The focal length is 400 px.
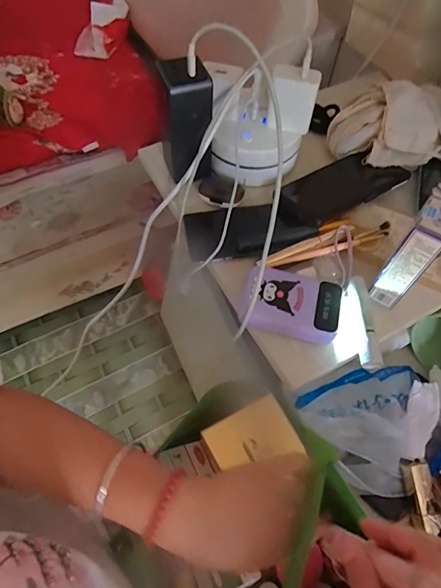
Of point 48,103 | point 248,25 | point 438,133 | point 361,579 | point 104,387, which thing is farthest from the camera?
point 104,387

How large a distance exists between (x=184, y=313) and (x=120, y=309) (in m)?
0.218

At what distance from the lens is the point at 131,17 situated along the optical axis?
107.8cm

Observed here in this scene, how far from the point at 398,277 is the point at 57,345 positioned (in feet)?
3.366

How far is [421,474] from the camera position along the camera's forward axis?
405mm

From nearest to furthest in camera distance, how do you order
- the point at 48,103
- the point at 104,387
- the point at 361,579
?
the point at 361,579
the point at 48,103
the point at 104,387

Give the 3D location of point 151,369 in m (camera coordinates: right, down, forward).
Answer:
(-0.198, 0.218, 1.142)

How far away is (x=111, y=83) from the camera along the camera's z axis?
93.6cm

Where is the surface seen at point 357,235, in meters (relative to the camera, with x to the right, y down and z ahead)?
(0.154, -0.067, 0.448)

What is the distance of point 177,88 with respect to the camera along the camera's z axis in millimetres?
397

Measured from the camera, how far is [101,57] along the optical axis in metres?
1.055

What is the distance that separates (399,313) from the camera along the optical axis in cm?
42.5

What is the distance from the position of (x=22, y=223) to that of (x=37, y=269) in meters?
0.130

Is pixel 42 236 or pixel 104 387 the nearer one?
pixel 42 236

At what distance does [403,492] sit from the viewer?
411 millimetres

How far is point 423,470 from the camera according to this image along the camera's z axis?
0.407 meters

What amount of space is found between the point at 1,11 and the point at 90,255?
2.717ft

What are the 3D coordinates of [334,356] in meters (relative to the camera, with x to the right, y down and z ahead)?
(0.112, 0.062, 0.390)

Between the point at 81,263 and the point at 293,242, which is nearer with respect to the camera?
the point at 293,242

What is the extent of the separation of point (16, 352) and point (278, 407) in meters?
1.005

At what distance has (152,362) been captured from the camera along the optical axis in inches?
45.00

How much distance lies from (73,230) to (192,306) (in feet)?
1.239

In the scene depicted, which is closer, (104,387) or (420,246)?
(420,246)
